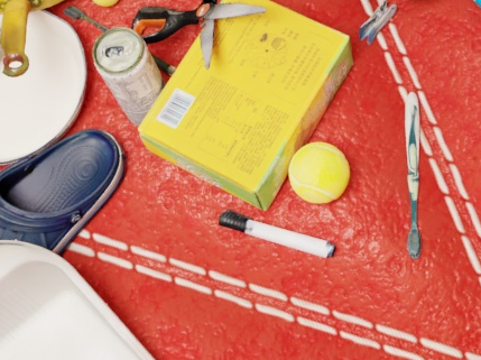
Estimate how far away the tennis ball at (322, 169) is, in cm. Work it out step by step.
Endpoints: (287, 173), (350, 173)
Physical span ≈ 6.8 cm
Span in pixels = 350 − 287 = 63 px
Focal length ≈ 1030 px
Depth = focal length × physical span / span in pixels = 1030 × 6.8 / 63 = 111.2 cm
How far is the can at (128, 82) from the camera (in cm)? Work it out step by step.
Endpoints: (103, 32), (151, 107)
Physical span ≈ 9.8 cm
Span in pixels = √((151 − 103)² + (107 − 32)²) = 89 px
Depth = focal length × physical span / span in pixels = 1030 × 9.8 / 89 = 113.4 cm
